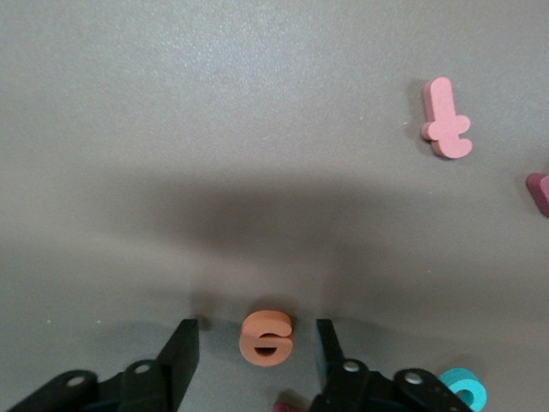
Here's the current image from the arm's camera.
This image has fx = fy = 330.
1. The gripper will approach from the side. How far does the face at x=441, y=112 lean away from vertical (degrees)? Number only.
86
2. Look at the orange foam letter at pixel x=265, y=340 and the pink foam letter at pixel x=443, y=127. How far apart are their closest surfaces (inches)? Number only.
3.7
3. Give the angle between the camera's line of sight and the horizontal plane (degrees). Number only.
76
